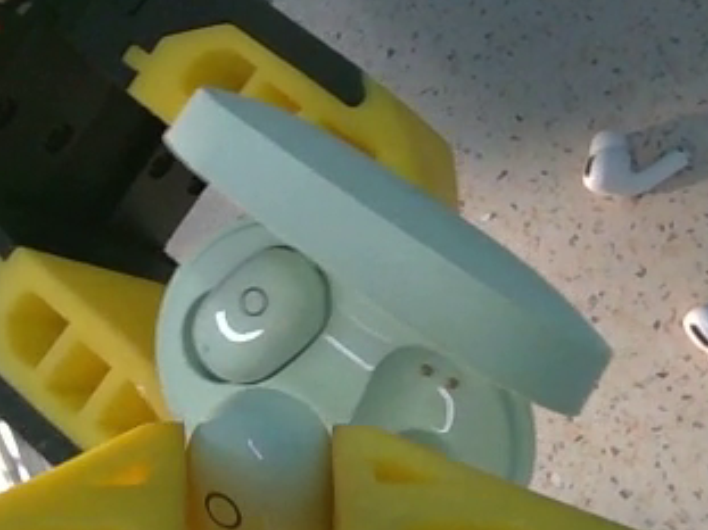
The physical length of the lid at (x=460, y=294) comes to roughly 5 cm.
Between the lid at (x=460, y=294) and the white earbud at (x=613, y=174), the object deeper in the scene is the white earbud.
